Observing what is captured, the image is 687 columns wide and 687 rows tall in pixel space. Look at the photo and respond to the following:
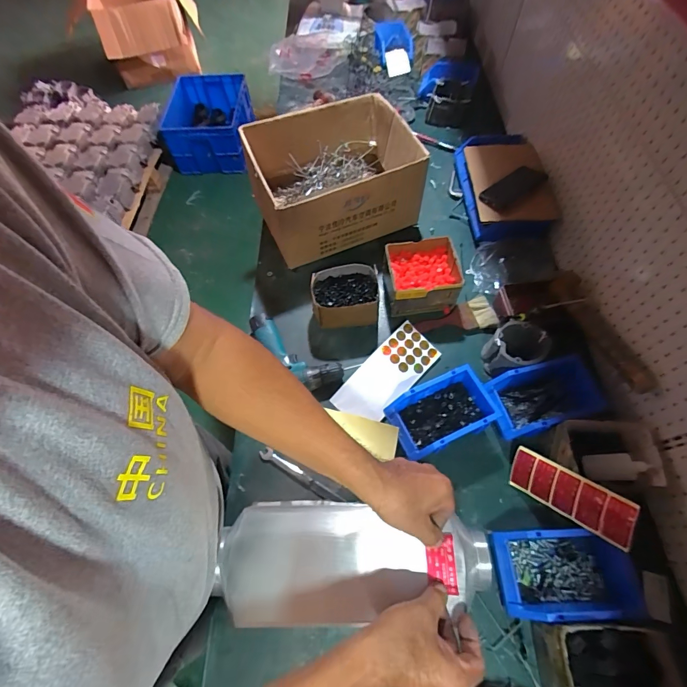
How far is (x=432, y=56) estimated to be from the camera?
1218 mm

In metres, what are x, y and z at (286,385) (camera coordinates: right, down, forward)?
(-0.059, 0.043, 0.375)

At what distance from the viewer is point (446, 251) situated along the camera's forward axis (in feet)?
2.701

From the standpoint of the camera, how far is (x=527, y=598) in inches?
22.94

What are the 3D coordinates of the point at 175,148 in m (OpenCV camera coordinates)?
(-0.979, -1.136, 2.119)

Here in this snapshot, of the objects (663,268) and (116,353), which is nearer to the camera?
(116,353)

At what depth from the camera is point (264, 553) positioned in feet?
1.488

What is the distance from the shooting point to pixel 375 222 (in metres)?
0.902

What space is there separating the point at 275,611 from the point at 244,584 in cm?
4.8

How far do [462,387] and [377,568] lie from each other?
391 millimetres

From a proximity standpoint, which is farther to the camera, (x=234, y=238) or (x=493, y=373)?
(x=234, y=238)

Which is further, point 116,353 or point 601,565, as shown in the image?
point 601,565

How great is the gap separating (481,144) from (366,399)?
80.3 centimetres

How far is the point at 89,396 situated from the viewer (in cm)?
19.2

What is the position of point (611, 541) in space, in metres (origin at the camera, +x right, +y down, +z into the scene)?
(0.394, 0.291, 0.534)

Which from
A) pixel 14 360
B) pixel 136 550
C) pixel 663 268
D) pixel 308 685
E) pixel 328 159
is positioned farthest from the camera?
pixel 328 159

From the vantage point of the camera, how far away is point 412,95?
1243 millimetres

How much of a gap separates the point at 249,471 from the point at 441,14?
162.7cm

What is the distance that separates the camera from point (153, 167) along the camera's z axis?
2104 millimetres

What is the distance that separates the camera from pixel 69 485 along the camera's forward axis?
176 millimetres

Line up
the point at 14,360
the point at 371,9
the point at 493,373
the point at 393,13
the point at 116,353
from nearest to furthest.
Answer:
the point at 14,360 < the point at 116,353 < the point at 493,373 < the point at 393,13 < the point at 371,9

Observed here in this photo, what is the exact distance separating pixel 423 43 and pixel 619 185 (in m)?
0.943

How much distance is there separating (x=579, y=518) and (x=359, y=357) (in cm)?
46.9
